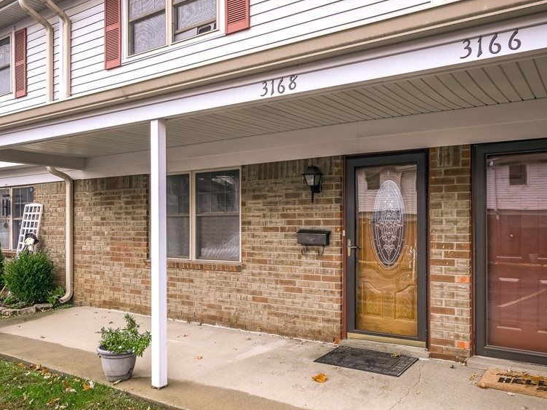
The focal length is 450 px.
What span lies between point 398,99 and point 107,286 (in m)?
6.10

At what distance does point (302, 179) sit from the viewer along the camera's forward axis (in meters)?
5.78

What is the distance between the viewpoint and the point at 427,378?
13.9ft

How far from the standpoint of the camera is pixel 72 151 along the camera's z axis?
7670 mm

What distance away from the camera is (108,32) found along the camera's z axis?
20.7ft

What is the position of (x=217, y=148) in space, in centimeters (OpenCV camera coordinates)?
(-80, -82, 663)

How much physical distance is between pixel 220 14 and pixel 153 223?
2.44m

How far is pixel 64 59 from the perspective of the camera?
6.85 metres

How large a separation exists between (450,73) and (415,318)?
275 centimetres

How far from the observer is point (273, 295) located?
19.7 ft

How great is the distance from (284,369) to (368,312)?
131 cm

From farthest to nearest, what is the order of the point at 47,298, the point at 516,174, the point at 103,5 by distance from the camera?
the point at 47,298
the point at 103,5
the point at 516,174

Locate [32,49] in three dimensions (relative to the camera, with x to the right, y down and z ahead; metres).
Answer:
(-3.92, -2.53, 7.63)

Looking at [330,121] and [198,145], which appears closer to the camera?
[330,121]

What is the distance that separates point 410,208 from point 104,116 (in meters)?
3.61

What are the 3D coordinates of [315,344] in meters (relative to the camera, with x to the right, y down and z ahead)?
(0.52, 1.72, 5.49)

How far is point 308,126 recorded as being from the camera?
564cm

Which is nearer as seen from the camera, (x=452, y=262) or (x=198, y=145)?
(x=452, y=262)

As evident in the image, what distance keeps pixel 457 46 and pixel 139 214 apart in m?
5.91

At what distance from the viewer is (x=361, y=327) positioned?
17.6ft

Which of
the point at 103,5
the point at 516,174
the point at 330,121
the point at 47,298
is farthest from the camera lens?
the point at 47,298

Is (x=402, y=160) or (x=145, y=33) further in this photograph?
(x=145, y=33)

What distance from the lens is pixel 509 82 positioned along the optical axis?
370 centimetres
